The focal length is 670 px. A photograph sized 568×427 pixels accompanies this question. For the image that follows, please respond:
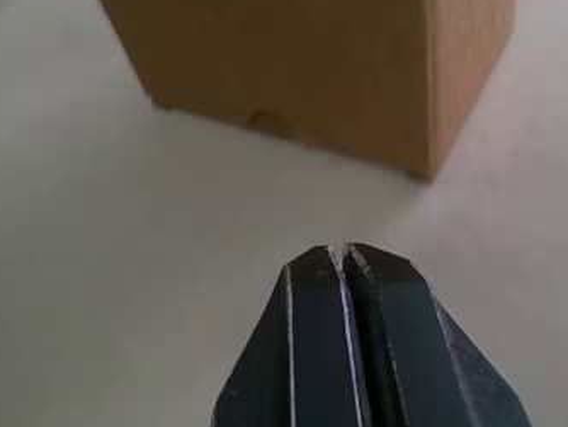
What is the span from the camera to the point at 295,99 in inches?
7.14

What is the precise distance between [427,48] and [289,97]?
0.047m

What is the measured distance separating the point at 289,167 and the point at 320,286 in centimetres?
11.2

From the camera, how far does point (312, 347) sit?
0.226 ft

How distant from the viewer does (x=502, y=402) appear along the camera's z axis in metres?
0.064

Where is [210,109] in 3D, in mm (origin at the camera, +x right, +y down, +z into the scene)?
(-23, -32, 206)

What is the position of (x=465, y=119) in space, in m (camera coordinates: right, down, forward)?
(0.050, -0.026, 0.181)

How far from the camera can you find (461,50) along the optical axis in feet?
0.524

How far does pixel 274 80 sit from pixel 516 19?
73 mm

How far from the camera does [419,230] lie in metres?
0.166

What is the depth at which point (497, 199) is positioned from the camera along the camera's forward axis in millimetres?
163

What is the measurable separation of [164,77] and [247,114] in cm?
3.0

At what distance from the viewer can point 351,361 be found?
6.7 centimetres

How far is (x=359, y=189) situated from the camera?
0.178 meters

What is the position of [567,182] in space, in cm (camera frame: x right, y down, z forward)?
(6.9, -0.7, 15.9)

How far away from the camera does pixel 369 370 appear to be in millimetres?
67

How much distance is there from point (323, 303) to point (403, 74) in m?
0.092
